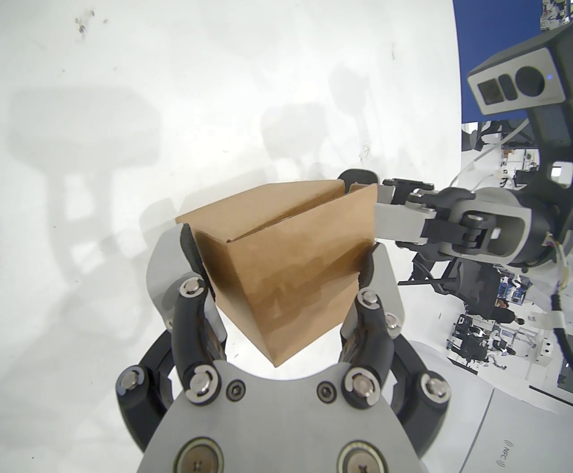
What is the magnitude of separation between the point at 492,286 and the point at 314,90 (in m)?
1.771

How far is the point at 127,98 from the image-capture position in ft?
0.372

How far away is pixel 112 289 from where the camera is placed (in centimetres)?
12.8

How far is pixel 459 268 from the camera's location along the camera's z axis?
3.616ft

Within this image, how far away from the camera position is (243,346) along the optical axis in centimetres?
20.6

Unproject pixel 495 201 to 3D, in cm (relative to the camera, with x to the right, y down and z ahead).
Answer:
(14.6, -2.8, 13.5)

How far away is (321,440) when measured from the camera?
50 mm

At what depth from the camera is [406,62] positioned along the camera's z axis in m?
0.283

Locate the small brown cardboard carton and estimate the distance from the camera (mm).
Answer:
(289, 277), 106 mm

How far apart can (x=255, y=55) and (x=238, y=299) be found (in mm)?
174

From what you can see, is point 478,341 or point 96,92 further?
point 478,341

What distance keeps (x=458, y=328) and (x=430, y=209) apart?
730.8 centimetres

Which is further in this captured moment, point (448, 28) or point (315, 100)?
point (448, 28)

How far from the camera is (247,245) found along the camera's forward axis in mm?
88

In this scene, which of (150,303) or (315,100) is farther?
(315,100)

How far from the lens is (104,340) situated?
5.11 inches

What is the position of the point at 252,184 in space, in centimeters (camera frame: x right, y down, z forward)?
(-2.1, -4.8, 17.5)

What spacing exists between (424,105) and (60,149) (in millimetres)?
466
